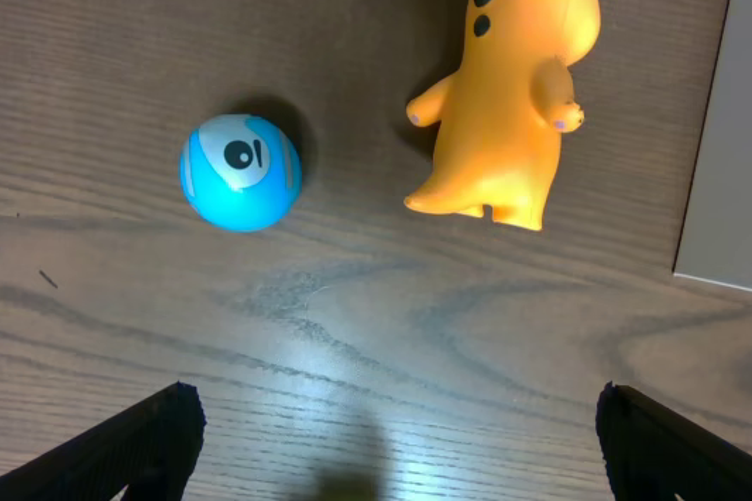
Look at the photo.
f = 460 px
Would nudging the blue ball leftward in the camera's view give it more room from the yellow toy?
yes
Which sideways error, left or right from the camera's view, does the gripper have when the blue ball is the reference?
right
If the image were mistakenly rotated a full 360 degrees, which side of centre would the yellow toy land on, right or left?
right
